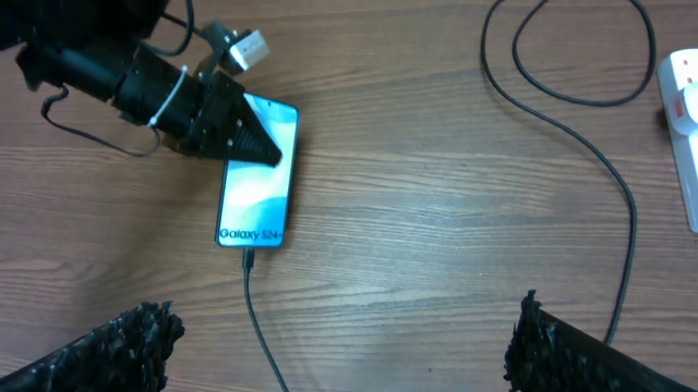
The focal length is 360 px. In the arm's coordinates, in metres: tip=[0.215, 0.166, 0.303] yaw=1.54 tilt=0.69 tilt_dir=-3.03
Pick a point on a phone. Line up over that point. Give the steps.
Phone: pixel (255, 192)
Going straight down, the gripper lands at: (380, 294)
Gap right in the picture ~ -0.127 m
Gap up in the picture ~ 0.105 m
Picture right, in the arm's axes = (cos(yaw), sin(yaw)) = (cos(1.54), sin(1.54)) = (0.031, 1.000)
Picture up, in the arm's axes = (-sin(yaw), cos(yaw)) = (-1.000, 0.031)
Move = gap right * picture right + gap up * picture up = -0.127 * (0.031, 1.000) + 0.105 * (-1.000, 0.031) = (-0.109, -0.124) m
Goal = tip + move = (0.215, 0.166) + (-0.109, -0.124) = (0.106, 0.042) m
Length of the move = sqrt((-0.109)**2 + (-0.124)**2) = 0.165 m
Lined up already (within 0.02 m)? 0.165 >= 0.02, so no
